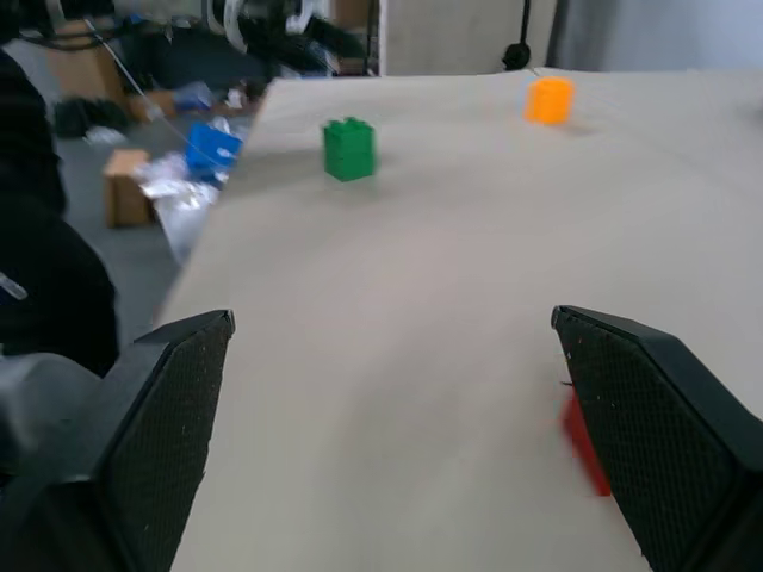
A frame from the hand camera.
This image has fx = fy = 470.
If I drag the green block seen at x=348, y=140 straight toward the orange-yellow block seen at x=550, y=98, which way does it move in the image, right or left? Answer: right
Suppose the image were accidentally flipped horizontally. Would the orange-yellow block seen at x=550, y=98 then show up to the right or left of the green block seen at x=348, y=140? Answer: left
